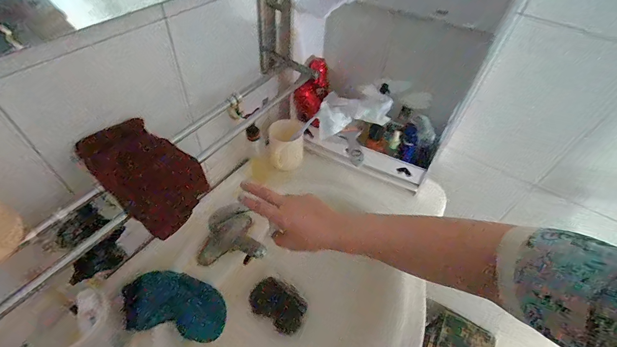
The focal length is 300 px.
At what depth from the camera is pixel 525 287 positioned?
29.5 cm

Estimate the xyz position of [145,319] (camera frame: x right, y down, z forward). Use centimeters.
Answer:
(-25.0, 22.4, 46.1)

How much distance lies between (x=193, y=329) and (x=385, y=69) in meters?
0.662

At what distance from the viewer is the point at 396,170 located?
0.671 metres

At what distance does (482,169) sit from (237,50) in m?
0.613

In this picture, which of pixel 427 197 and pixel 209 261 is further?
pixel 427 197

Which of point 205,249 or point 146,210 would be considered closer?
point 146,210

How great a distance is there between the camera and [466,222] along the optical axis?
372mm

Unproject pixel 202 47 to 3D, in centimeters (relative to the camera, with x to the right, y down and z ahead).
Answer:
(-21.4, -25.5, 61.0)

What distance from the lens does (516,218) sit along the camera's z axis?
2.389ft

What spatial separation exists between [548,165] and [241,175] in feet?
2.103

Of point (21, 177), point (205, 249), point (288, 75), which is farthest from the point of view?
point (288, 75)

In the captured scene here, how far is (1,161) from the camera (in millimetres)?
299

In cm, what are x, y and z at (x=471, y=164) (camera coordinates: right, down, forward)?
(38.9, -2.1, 71.7)

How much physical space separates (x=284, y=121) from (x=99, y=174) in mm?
421

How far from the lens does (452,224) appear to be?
37.9 cm

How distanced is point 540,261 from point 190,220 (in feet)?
1.906

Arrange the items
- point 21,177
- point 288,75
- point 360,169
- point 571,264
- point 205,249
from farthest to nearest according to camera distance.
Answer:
point 360,169 > point 288,75 > point 205,249 > point 21,177 > point 571,264

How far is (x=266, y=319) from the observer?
57.4cm

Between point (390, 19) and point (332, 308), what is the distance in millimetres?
578

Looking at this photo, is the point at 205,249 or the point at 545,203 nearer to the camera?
the point at 205,249

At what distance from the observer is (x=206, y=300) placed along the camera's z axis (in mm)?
502

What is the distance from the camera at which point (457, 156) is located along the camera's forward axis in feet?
2.373
